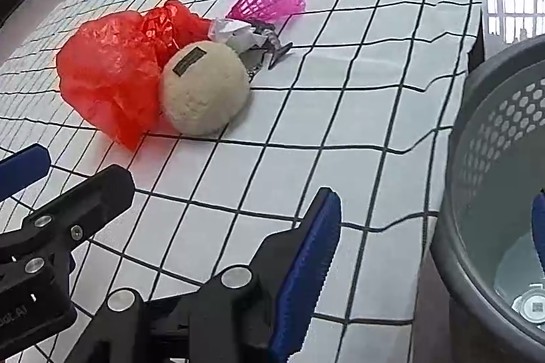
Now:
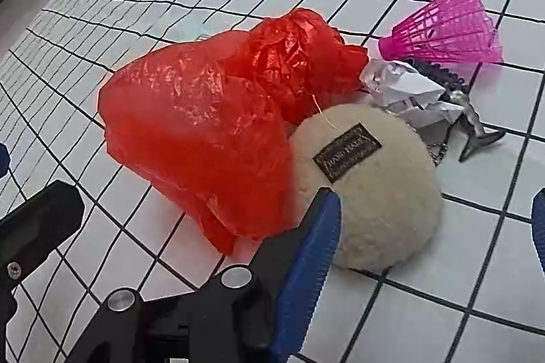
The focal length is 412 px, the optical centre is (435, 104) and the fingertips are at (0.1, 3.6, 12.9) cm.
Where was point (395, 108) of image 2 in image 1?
[222, 40]
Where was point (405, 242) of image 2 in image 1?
[221, 104]
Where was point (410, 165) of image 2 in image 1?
[223, 59]
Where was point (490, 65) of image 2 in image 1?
[296, 16]
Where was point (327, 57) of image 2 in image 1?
[185, 23]
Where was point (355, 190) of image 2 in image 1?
[191, 77]
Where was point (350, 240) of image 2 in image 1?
[188, 104]
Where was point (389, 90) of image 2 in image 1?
[221, 33]
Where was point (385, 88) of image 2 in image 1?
[219, 33]
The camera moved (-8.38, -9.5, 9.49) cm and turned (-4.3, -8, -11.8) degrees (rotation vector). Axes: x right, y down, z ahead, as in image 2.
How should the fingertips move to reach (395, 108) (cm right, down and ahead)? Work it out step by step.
Match in image 1: (222, 40)
Lens distortion: too large to triangulate
Depth by eye ≈ 18.9 cm
Right of the camera = (x − centre x) × depth ÷ focal length = (395 − 435) × 18.9 ÷ 412 = -1.8 cm
Down from the camera = (y − centre y) × depth ÷ focal length = (108 − 104) × 18.9 ÷ 412 = 0.2 cm
Offset = (right, down, depth) − fingertips = (-1.8, 0.2, 18.9) − (0.1, 3.6, 12.9) = (-1.9, -3.4, 6.0) cm
Between the fingers? no
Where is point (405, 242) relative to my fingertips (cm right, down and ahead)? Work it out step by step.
Match in image 1: (221, 104)
Lens distortion: large, but it has little effect on this depth
Corrected for the turn = (221, 104) rotated by (4.3, 8, 11.8) degrees = (295, 38)
Parallax in y = 38 − 242 = -204 px
Pixels from centre = 38 − 104 = -66 px
Depth = (focal length × move down − pixels from centre × move ahead) ÷ parallax = (412 × (-9.5) − (-66) × 9.49) ÷ (-204) = (-3914 − (-626.34)) ÷ (-204) = -3287.66 ÷ (-204) = 16.1 cm
Right of the camera ≈ -1.2 cm
Down from the camera ≈ 5.6 cm
Offset = (right, down, depth) − fingertips = (-1.2, 5.6, 16.1) − (0.1, 3.6, 12.9) = (-1.3, 2.0, 3.2) cm
Between the fingers? no
